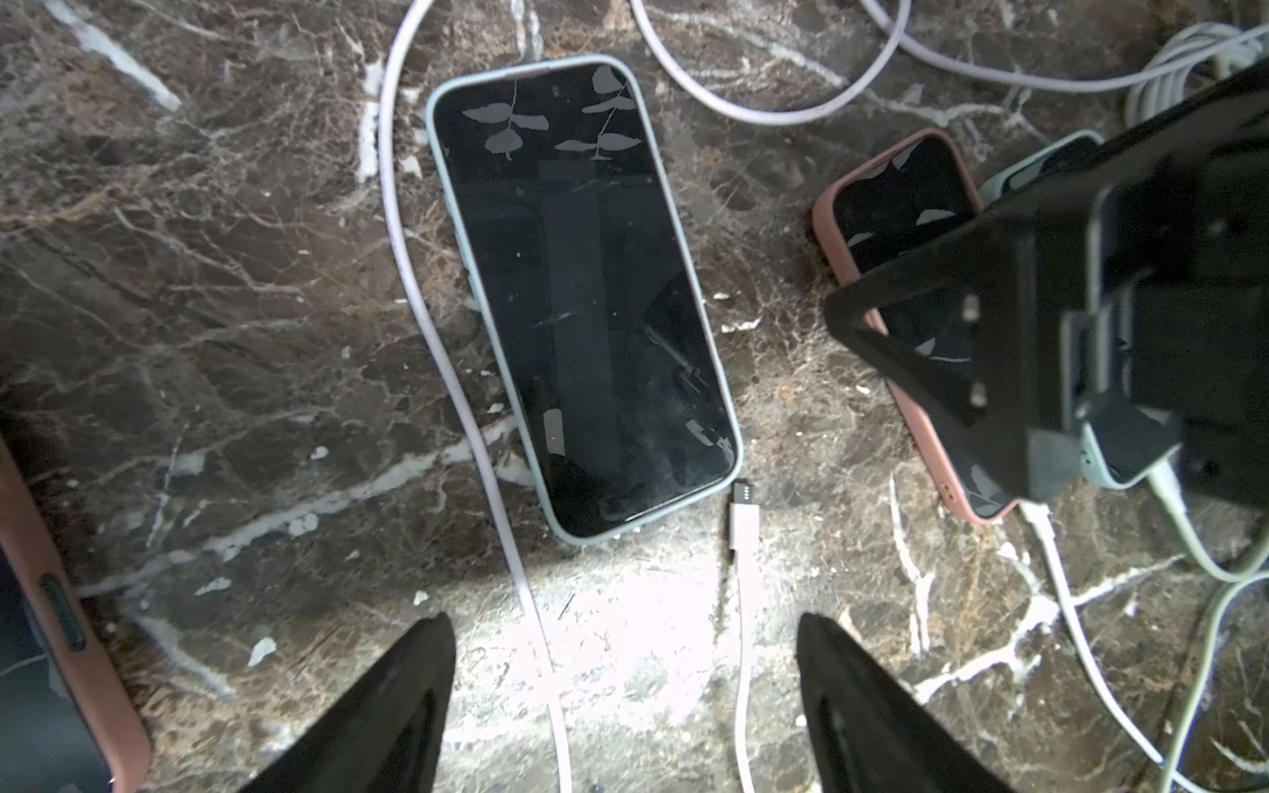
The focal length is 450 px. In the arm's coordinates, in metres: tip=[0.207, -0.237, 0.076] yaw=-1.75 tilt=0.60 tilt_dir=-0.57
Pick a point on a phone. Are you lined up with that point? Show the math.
Phone: pixel (544, 144)
Spot straight below the gripper: (577, 552)
Gap right in the image ≈ -0.014 m
Gap up in the image ≈ 0.133 m
Image right, in the arm's axes = (cos(yaw), sin(yaw)) = (cos(-1.75), sin(-1.75)) = (-0.178, -0.984)
Image up, in the arm's axes = (-sin(yaw), cos(yaw)) = (0.984, -0.178)
Move = gap right × image right + gap up × image up = -0.014 × (-0.178, -0.984) + 0.133 × (0.984, -0.178) = (0.133, -0.010) m
Target = tip + move = (0.207, -0.237) + (0.133, -0.010) = (0.340, -0.247) m
Length of the move = √(0.133² + (-0.010)²) = 0.133 m
Lined up (within 0.02 m)? 0.133 ≥ 0.02, so no
